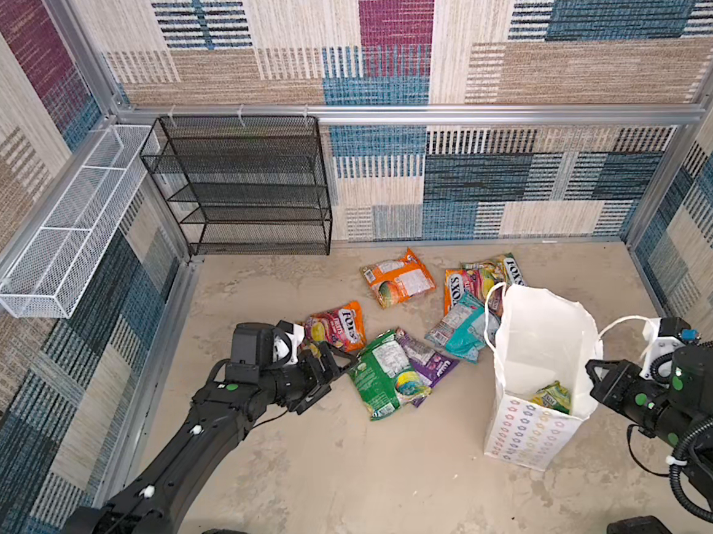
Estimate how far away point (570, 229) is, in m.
1.276
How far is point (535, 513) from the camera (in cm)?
81.9
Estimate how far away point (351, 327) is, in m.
1.042
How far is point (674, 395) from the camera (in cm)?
52.5
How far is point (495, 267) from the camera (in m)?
1.124
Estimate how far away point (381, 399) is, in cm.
91.5
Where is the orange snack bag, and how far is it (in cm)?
(396, 281), 111.7 cm
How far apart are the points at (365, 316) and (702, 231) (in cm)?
76.5
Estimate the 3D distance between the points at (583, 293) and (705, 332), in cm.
26.0
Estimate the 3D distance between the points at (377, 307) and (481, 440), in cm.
38.7
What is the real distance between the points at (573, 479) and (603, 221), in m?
0.708
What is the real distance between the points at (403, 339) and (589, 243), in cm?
63.1
